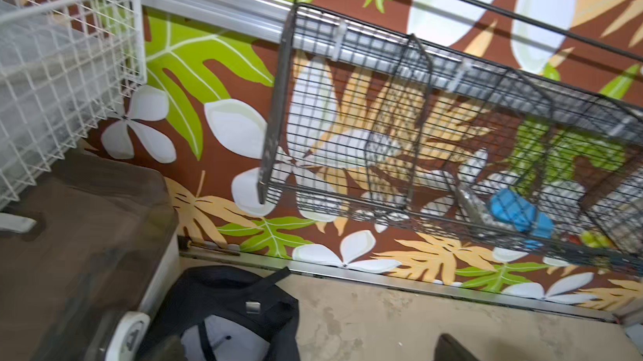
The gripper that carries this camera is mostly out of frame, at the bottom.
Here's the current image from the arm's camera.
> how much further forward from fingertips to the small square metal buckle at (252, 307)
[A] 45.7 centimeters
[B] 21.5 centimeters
[B] 21.5 centimeters
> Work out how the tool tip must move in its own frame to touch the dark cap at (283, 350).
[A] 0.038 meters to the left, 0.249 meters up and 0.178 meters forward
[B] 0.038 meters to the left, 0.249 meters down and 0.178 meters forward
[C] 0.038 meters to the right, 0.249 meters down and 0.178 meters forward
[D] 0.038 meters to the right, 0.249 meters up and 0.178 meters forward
[B] 0.038 meters to the left, 0.249 meters down and 0.178 meters forward
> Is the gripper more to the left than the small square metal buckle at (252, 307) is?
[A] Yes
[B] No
[B] No
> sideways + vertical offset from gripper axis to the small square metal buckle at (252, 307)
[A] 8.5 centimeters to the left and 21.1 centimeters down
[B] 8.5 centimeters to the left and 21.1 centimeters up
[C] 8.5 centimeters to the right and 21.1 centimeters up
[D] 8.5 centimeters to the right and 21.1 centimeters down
[A] 8.5 centimeters to the left and 21.1 centimeters down
